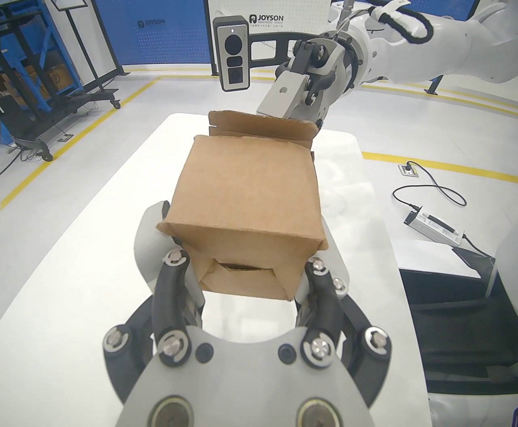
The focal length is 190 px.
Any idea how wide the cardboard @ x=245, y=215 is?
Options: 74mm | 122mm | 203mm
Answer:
74mm
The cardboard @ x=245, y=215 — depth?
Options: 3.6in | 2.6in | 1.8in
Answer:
3.6in
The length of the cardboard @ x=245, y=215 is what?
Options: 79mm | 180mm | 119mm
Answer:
119mm
